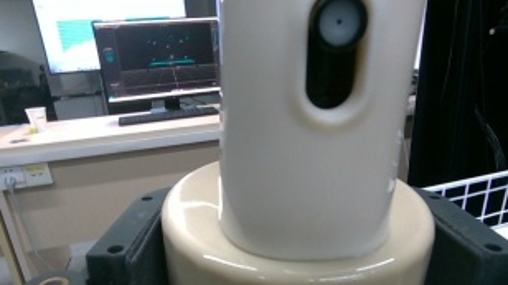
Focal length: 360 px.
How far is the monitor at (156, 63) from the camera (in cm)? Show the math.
Physical size ≈ 33.4 cm
Endpoints: (155, 20), (158, 99)
Size in pixels = √((158 − 155)² + (99 − 20)²) = 79 px
Depth = focal length × physical size ÷ size in pixels = 360 × 33.4 ÷ 79 = 152.2 cm
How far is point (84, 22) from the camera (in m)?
3.442
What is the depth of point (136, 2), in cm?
347.9
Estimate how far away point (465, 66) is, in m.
1.205
